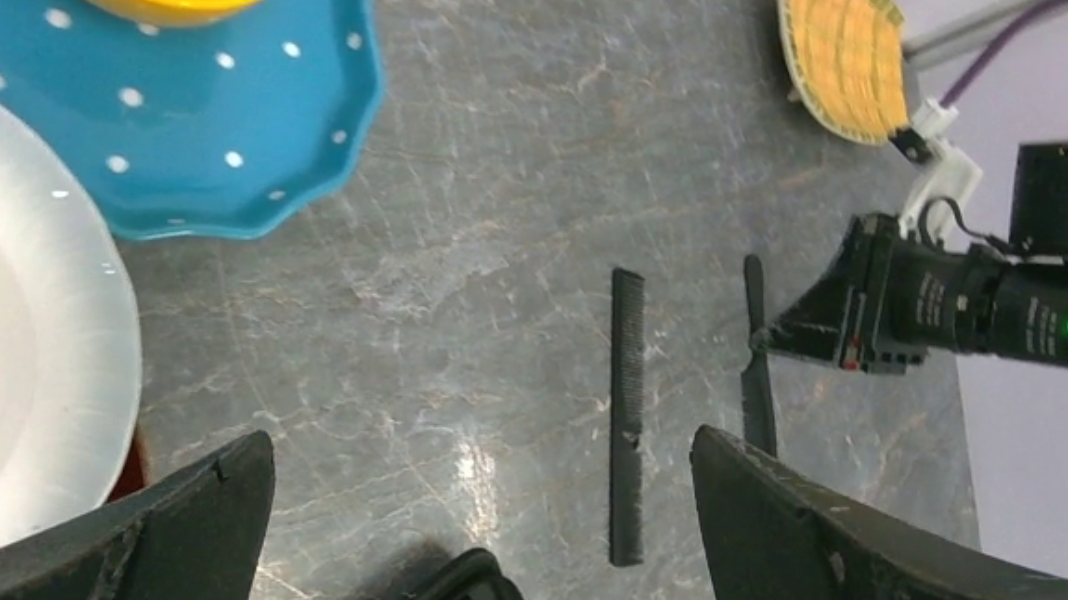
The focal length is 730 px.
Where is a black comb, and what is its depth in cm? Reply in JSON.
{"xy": [625, 545], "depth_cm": 44.0}
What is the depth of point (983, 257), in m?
0.41
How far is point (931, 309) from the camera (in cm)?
42.4
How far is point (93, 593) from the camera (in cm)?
8.2
